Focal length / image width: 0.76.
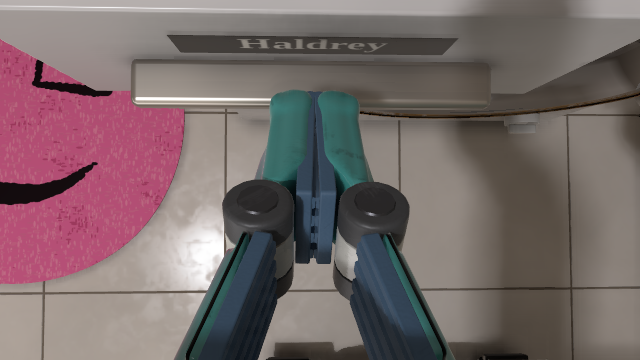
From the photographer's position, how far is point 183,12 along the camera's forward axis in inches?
4.92

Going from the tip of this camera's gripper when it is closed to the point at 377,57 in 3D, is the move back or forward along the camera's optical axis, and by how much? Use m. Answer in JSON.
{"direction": "forward", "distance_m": 0.028}

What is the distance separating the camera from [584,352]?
960mm

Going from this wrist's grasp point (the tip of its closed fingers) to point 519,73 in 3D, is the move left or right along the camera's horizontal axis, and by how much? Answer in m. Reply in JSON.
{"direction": "right", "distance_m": 0.078}

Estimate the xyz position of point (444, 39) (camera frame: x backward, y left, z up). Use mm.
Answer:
(-145, -37, 42)

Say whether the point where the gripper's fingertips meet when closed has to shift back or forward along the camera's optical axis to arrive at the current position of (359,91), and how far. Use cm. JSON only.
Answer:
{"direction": "forward", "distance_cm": 3.2}

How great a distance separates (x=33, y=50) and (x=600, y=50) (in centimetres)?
18.2

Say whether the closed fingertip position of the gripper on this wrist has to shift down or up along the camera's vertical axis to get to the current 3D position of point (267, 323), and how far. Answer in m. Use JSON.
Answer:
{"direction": "down", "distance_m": 0.037}

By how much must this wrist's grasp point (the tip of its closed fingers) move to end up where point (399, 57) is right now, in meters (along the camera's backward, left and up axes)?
(-0.028, -0.028, 0.034)

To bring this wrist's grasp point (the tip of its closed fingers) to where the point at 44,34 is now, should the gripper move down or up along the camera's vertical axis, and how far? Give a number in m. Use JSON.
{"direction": "up", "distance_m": 0.035}

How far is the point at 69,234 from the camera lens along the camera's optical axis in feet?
3.03

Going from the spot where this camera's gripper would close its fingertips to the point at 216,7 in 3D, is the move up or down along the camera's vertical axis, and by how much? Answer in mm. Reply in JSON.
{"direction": "up", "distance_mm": 37}

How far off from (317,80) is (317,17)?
4.0 cm

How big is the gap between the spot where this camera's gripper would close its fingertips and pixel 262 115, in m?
0.77

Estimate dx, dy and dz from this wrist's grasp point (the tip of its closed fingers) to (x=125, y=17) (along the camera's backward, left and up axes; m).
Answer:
(0.008, 0.049, 0.035)

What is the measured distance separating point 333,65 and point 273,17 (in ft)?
0.14

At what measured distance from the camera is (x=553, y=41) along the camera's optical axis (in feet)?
0.49

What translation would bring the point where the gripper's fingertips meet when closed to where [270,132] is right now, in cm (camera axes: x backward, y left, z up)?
(1.2, 1.1, 0.5)

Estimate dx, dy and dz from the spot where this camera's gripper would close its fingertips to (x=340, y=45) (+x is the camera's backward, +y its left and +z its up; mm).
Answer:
(-14, -8, 34)

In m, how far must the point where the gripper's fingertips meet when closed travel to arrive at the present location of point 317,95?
0.02
